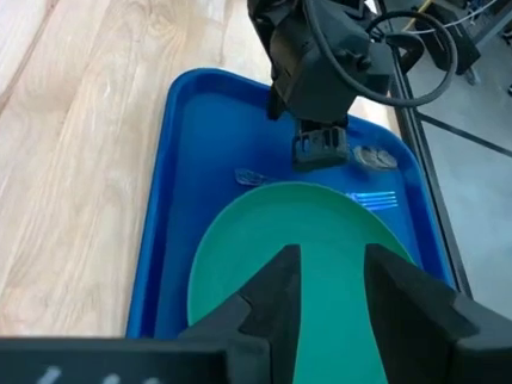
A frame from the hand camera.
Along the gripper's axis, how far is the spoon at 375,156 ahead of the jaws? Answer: Approximately 16.4 inches
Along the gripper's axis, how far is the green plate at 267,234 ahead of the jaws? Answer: Approximately 10.0 inches
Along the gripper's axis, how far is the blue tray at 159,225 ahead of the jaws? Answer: Approximately 8.1 inches
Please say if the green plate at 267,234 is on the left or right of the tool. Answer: Left
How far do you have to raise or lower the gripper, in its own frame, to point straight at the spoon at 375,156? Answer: Down: 3.2 inches
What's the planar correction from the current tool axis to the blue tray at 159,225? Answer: Left: 5.0 inches and down: 3.4 inches
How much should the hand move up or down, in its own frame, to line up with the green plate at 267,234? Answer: Down: 4.7 inches
